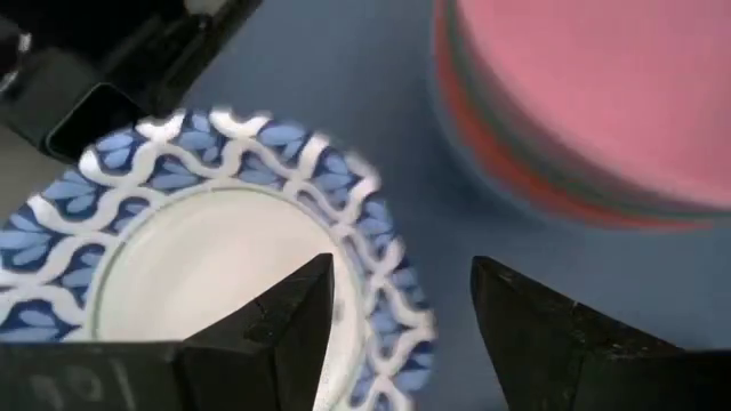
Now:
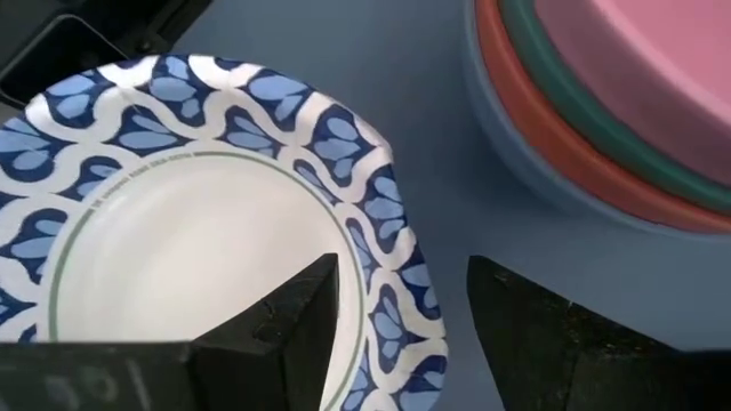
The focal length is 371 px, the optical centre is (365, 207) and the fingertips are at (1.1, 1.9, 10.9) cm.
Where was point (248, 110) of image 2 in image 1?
[258, 153]
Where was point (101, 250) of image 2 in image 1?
[135, 277]
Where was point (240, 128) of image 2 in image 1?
[251, 167]
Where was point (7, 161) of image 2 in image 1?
[62, 206]
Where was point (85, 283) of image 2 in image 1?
[123, 306]
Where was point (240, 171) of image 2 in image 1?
[250, 203]
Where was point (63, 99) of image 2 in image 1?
[109, 154]
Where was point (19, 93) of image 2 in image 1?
[62, 149]
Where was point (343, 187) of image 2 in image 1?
[338, 211]
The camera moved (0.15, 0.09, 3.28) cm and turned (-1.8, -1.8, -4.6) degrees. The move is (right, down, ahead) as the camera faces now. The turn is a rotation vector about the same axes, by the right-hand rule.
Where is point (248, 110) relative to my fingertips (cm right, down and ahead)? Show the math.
Same point in image 1: (258, 153)
Lens distortion: small
Without the rotation = (258, 153) rotated by (1.8, 1.8, 4.6) degrees = (275, 134)
Shift in x = 275 - 248 = 27 px
Pixels from centre = 275 - 365 = -90 px
Depth = (focal length · move right - pixels from centre · move ahead) / shift = (371 · 0.15 - (-90) · 3.28) / 27 = (55.65 - (-295.2)) / 27 = 350.85 / 27 = 13.0 cm
Right of the camera = (x - centre x) · depth / focal length = (248 - 365) · 13.0 / 371 = -4.1 cm
Down from the camera = (y - centre y) · depth / focal length = (110 - 207) · 13.0 / 371 = -3.4 cm
From the fingertips = (right, down, depth) - fingertips = (-4.1, -3.4, 13.0) - (1.1, 1.9, 10.9) = (-5.2, -5.3, 2.1) cm
If I closed now, would that point be between the fingertips? no
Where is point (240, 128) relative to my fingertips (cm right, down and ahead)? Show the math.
Same point in image 1: (251, 167)
Lens distortion: small
Without the rotation = (251, 167) rotated by (1.8, 1.8, 4.6) degrees = (267, 147)
Shift in x = 267 - 240 = 27 px
Pixels from centre = 267 - 365 = -98 px
Depth = (focal length · move right - pixels from centre · move ahead) / shift = (371 · 0.15 - (-98) · 3.28) / 27 = (55.65 - (-321.44)) / 27 = 377.09 / 27 = 14.0 cm
Right of the camera = (x - centre x) · depth / focal length = (240 - 365) · 14.0 / 371 = -4.7 cm
Down from the camera = (y - centre y) · depth / focal length = (128 - 207) · 14.0 / 371 = -3.0 cm
From the fingertips = (right, down, depth) - fingertips = (-4.7, -3.0, 14.0) - (1.1, 1.9, 10.9) = (-5.8, -4.9, 3.1) cm
If I closed now, would that point be between the fingertips? no
